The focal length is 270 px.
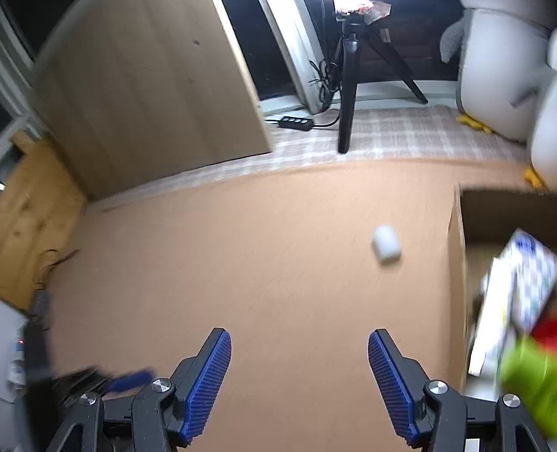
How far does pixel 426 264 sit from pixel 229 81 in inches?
13.41

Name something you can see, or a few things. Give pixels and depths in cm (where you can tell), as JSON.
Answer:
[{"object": "white dotted pack", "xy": [532, 267]}, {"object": "tall light wooden board", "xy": [145, 84], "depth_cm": 37.0}, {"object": "black tripod", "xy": [351, 80], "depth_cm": 30.1}]

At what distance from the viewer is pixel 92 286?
1.312ft

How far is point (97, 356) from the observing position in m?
0.30

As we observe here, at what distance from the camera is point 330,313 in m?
0.22

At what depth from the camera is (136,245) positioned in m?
0.40

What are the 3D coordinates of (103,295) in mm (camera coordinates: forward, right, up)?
(367, -294, -103)

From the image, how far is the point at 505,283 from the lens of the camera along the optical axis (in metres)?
0.13

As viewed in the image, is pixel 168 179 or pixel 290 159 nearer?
pixel 290 159

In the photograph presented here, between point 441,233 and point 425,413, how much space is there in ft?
0.68

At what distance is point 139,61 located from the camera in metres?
0.34

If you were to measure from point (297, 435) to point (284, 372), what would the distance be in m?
0.06

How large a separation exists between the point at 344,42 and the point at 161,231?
37.7 centimetres

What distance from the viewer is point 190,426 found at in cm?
5.9

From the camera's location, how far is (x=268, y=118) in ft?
1.59

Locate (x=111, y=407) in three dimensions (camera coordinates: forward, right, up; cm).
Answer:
(6.0, -5.7, -5.6)

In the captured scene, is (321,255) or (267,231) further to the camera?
(267,231)

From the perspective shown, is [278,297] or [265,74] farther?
[265,74]
